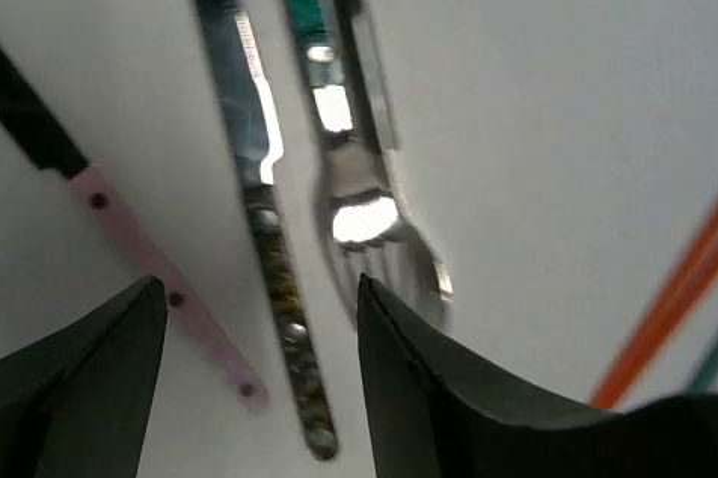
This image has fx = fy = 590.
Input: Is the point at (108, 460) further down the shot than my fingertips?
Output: Yes.
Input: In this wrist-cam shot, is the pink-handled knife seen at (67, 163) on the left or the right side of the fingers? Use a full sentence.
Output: To grasp the pink-handled knife seen at (67, 163), the jaws have to slide left.
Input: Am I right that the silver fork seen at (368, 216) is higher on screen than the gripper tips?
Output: Yes.
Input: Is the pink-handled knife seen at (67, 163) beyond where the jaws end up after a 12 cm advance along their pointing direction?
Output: no
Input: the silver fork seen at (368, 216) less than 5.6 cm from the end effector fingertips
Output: no
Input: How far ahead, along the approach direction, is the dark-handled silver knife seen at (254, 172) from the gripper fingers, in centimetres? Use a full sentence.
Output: Measured along the approach axis, the fingertips are short of the dark-handled silver knife seen at (254, 172) by 7.7 cm.
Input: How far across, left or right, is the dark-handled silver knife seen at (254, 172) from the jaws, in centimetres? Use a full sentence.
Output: The side-to-side move that centers the gripper on the dark-handled silver knife seen at (254, 172) is 0.6 cm left.
